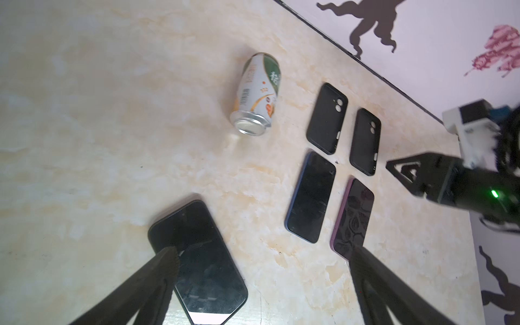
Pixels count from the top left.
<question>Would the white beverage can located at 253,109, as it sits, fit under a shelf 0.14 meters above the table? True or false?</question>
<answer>True</answer>
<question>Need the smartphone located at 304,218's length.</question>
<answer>Around 0.145 meters</answer>
